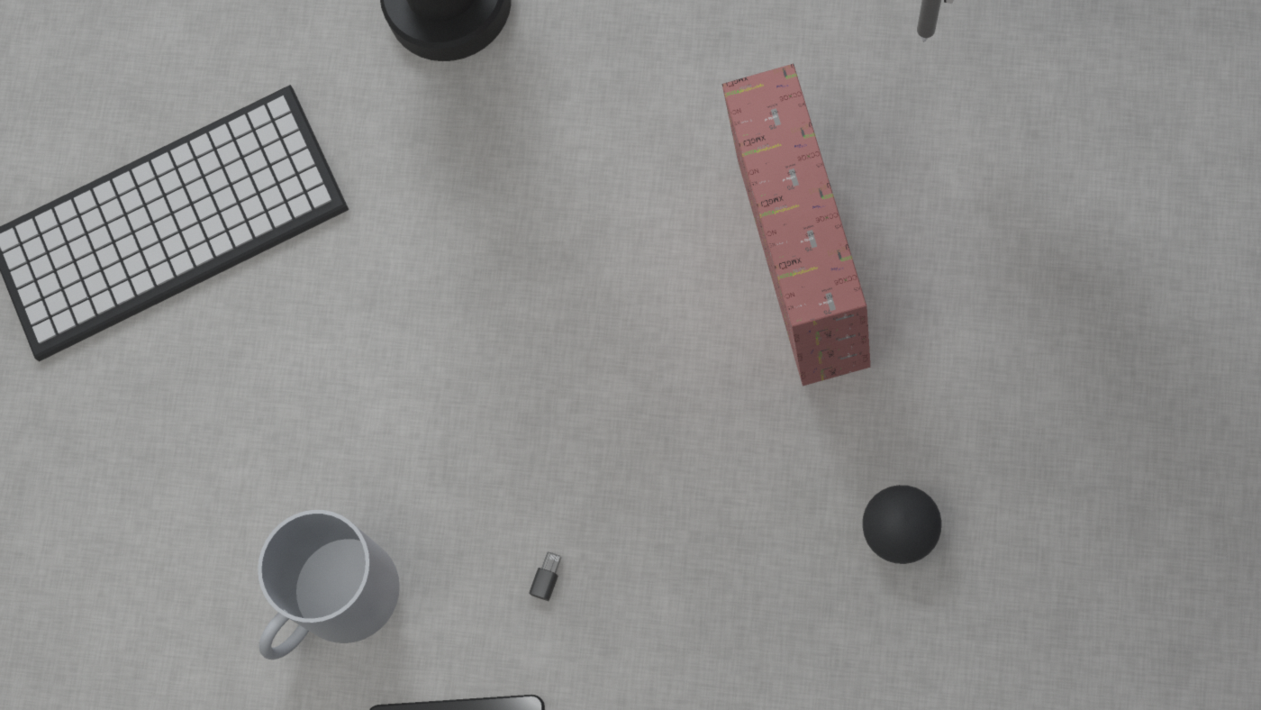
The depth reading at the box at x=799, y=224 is 5.4 feet.
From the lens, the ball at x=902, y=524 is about 5.5 feet away.
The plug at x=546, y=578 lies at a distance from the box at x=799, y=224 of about 1.2 feet.
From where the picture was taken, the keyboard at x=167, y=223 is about 6.1 feet away.
